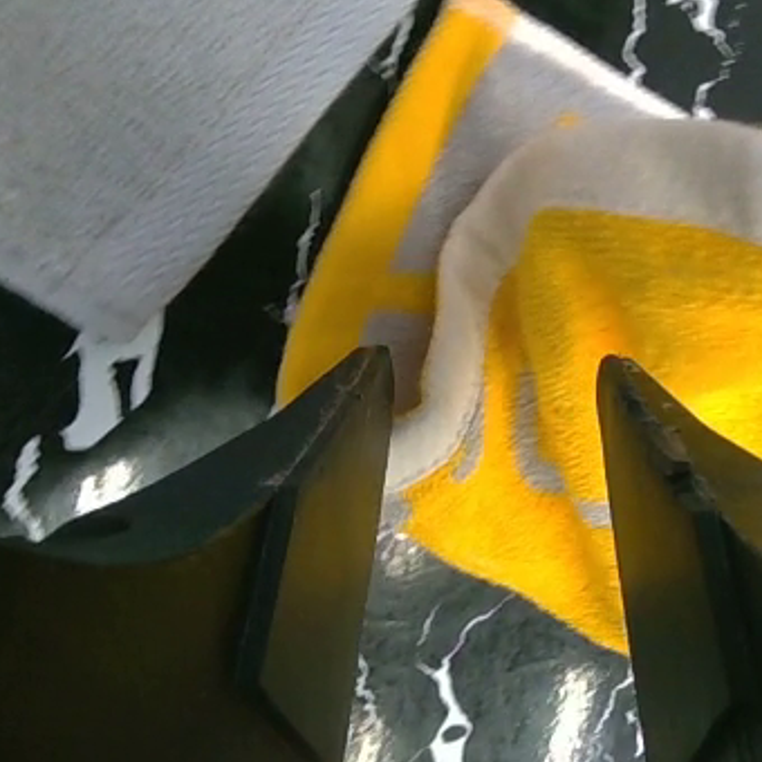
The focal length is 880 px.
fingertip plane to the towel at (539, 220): 22 mm
